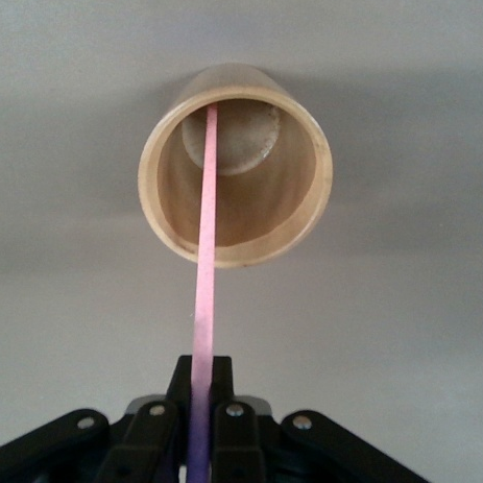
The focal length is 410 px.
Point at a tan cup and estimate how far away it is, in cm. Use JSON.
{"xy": [274, 154], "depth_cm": 27.1}
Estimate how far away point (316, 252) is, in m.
0.333
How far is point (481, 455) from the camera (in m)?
0.455
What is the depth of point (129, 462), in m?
0.088
